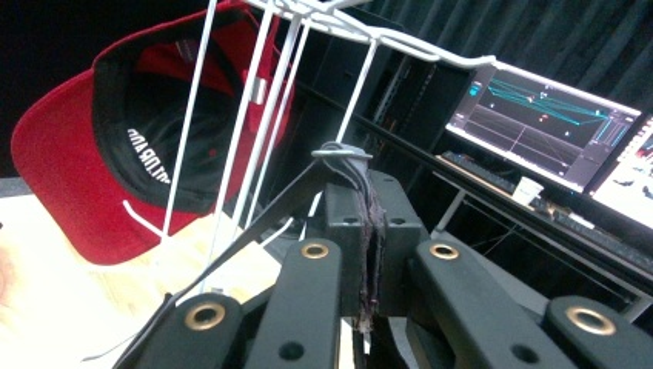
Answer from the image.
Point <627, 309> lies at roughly 1.24 meters from the camera.
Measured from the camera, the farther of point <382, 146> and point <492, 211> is point <382, 146>.
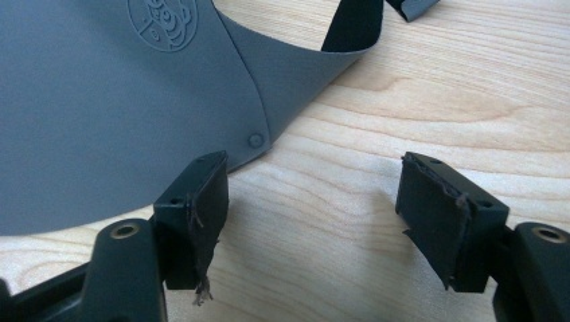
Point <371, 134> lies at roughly 0.12 meters from the camera.
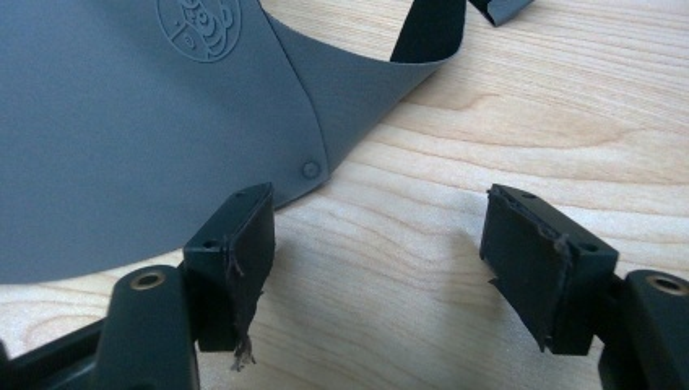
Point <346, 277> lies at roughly 0.10 meters from the camera.
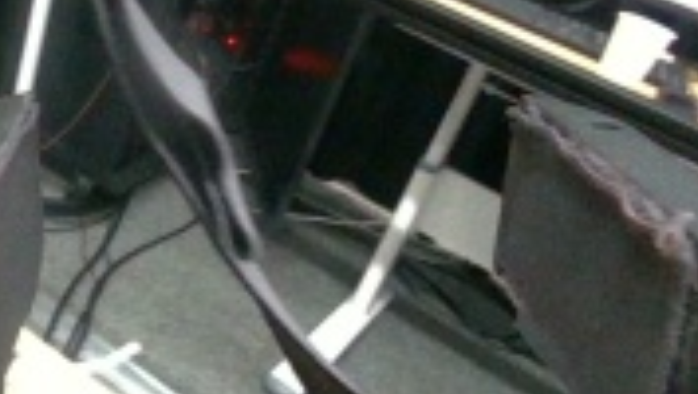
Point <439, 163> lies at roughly 1.68 meters from the camera.
